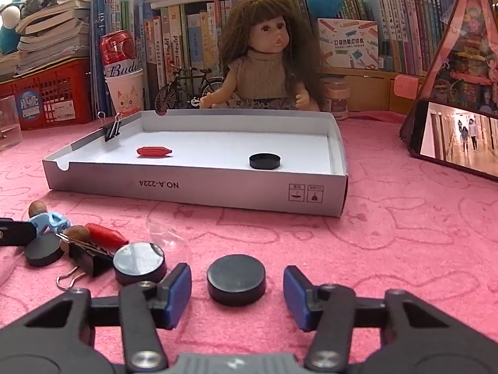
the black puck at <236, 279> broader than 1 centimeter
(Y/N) Y
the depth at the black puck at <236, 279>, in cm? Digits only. 16.6
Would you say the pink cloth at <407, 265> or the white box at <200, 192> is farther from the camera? white box
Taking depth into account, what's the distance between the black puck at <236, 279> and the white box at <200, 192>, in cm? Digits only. 10.4
